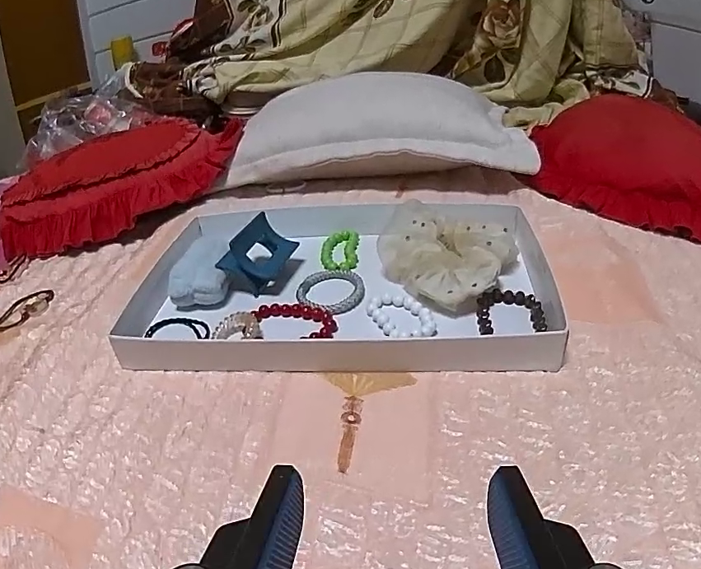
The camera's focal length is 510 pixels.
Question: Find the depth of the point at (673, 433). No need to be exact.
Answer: The range from the camera to the point at (673, 433) is 27 centimeters.

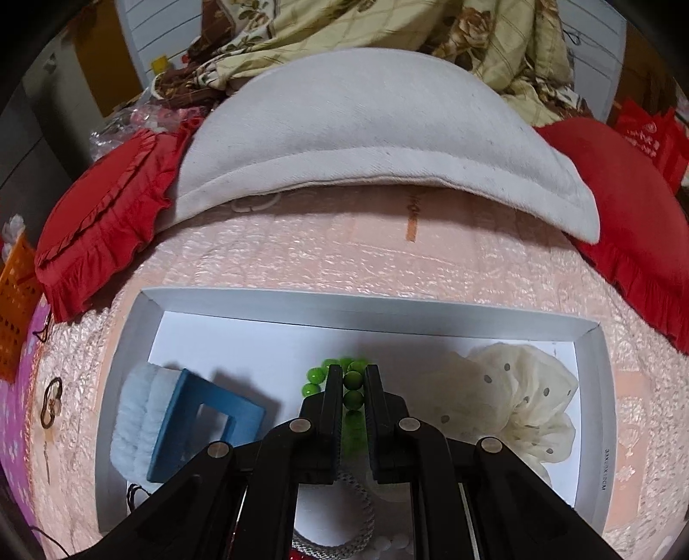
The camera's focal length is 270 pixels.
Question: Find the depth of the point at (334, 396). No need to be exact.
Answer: The range from the camera to the point at (334, 396) is 9 centimeters.

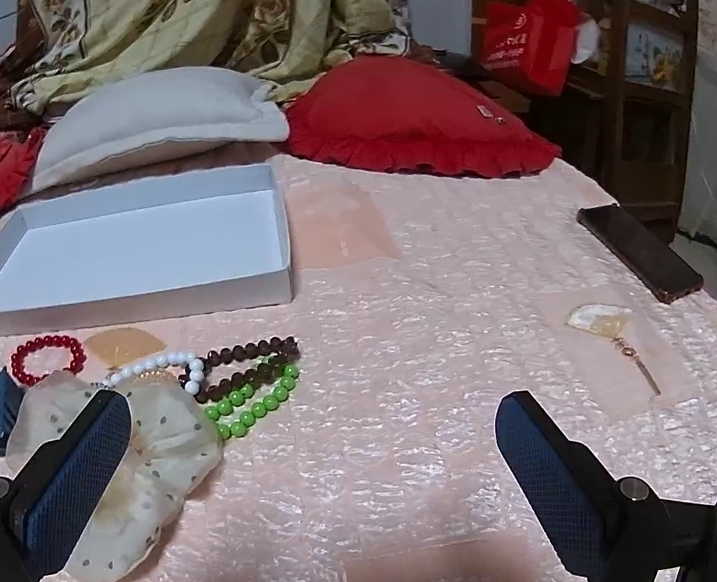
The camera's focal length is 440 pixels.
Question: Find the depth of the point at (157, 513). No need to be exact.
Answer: The range from the camera to the point at (157, 513) is 19 centimeters.

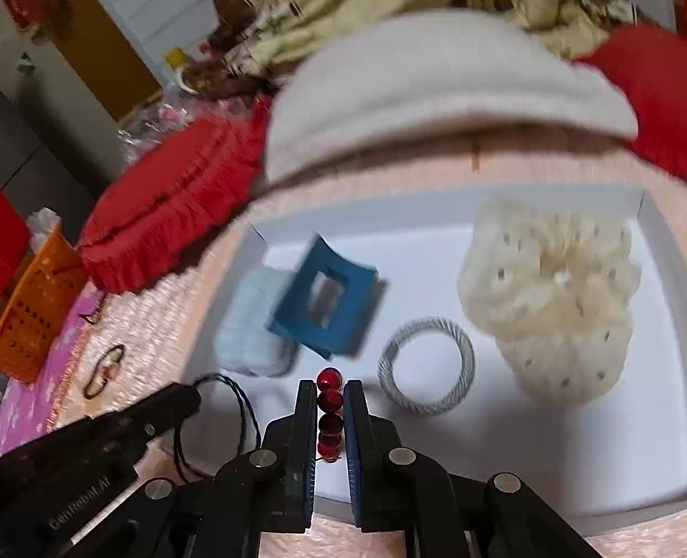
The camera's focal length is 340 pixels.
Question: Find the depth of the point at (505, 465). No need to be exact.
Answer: The range from the camera to the point at (505, 465) is 14 centimeters.

